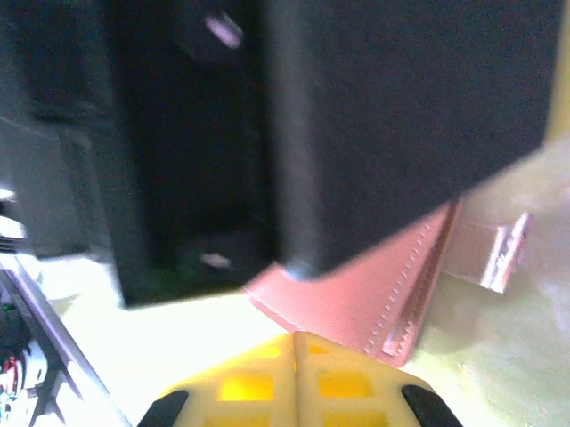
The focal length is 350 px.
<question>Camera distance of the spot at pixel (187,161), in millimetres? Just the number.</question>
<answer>39</answer>
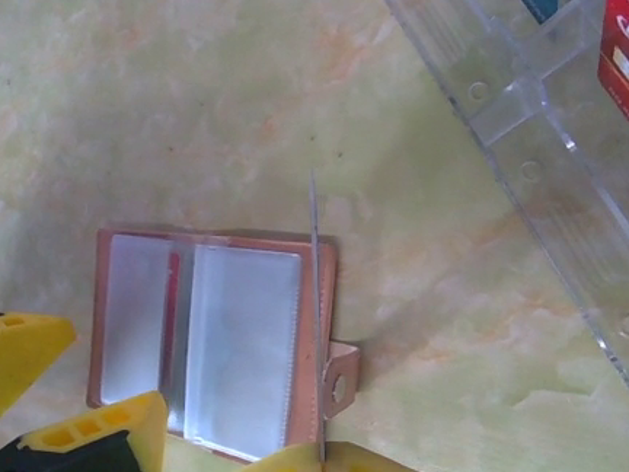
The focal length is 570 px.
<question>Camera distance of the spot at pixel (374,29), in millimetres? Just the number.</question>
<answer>242</answer>
